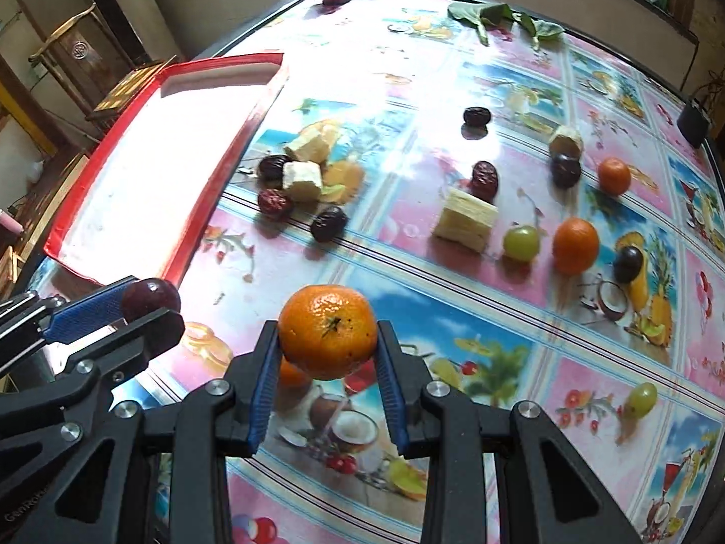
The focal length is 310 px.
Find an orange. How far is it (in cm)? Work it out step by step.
Pixel: (327, 324)
Opposite edges: (279, 332), (377, 332)
Size in the image = 377 - 279 = 98 px
True size: about 3.5 cm
Distance = focal length * true size / size in the image = 310 * 3.5 / 98 = 11.1 cm
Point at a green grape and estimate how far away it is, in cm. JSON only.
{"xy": [520, 242], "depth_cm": 16.5}
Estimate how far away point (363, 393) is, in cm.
16.3
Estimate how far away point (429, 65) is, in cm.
28.9
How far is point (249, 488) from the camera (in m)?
0.138
